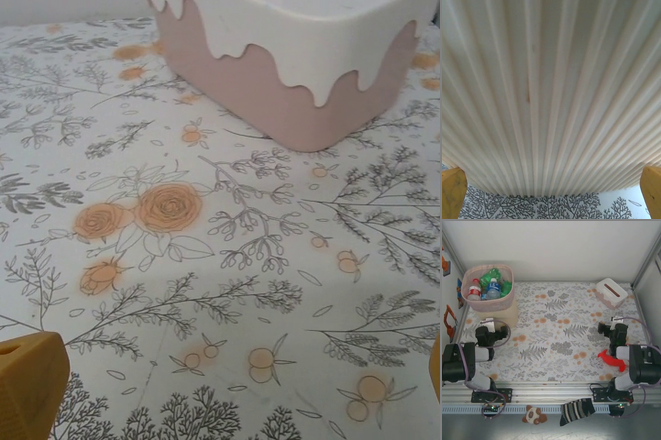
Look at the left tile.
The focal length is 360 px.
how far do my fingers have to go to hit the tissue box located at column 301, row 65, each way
right by 28 millimetres / up by 61 millimetres / forward by 137 millimetres
